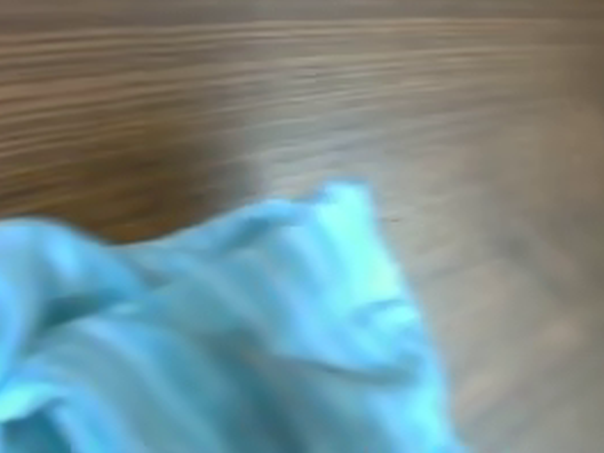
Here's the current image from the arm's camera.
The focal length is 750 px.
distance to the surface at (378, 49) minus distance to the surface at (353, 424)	107mm.
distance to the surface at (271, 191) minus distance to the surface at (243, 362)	73mm.
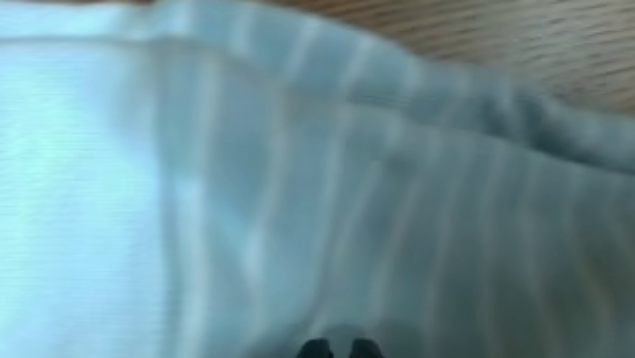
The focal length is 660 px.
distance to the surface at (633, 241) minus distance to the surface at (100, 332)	41mm.
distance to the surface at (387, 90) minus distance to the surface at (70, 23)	21mm.
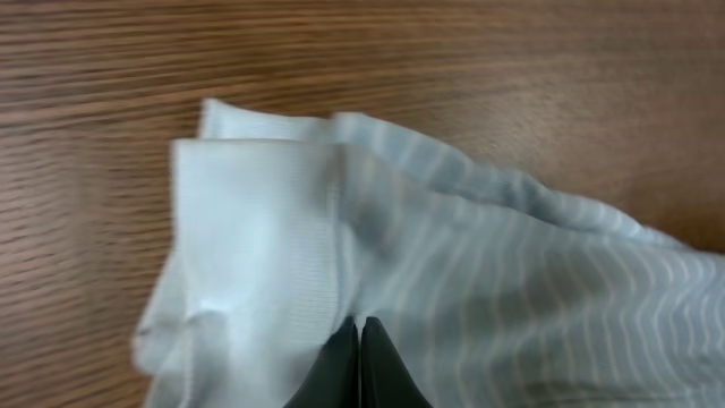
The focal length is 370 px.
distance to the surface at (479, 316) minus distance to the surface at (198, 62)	38mm.
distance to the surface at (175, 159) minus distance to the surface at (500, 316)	-42mm.
